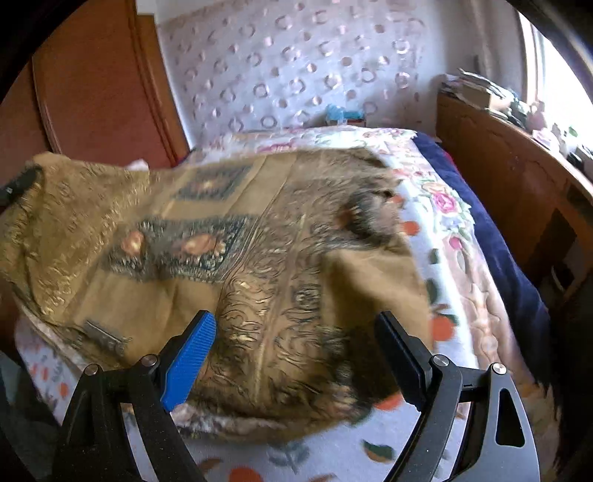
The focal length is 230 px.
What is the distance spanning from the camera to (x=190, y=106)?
1.763 metres

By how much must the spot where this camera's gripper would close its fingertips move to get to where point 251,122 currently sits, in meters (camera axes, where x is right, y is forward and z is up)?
(-0.406, 1.755, 1.257)

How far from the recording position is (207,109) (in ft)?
5.890

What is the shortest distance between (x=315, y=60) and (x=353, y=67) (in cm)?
31.8

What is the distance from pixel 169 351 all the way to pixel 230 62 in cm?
225.9

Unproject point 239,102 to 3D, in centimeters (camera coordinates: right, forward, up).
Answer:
(-50.5, 173.9, 138.5)

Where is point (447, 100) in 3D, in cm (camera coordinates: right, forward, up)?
(127.2, 128.6, 128.2)

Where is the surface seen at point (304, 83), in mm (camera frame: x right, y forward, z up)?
(84, 1589, 1453)

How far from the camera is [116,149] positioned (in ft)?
2.512

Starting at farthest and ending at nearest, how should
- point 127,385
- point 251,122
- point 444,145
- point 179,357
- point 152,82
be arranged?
point 251,122
point 444,145
point 152,82
point 179,357
point 127,385

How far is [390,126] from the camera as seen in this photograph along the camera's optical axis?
5.734ft

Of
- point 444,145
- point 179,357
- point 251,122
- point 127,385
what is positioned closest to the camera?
point 127,385

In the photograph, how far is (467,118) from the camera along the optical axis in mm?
1098

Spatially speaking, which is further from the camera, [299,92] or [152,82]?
[299,92]

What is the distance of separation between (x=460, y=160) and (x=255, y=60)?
186.3 centimetres

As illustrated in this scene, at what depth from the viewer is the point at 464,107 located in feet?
3.566

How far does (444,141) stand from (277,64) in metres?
1.578

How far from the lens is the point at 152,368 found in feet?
0.211

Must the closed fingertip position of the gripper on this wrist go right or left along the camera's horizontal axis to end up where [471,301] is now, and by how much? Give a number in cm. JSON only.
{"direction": "right", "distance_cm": 46.4}

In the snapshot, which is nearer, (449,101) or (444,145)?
(449,101)

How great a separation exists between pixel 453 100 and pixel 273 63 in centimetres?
152.1

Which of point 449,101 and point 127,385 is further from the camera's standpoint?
point 449,101

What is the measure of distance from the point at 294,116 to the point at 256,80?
0.495 meters

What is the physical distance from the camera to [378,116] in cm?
170.6

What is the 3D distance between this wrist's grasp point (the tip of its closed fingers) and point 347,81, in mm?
2096

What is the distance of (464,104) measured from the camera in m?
1.079

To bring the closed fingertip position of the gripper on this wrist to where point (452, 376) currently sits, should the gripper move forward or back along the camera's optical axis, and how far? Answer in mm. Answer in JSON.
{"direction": "back", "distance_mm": 72}
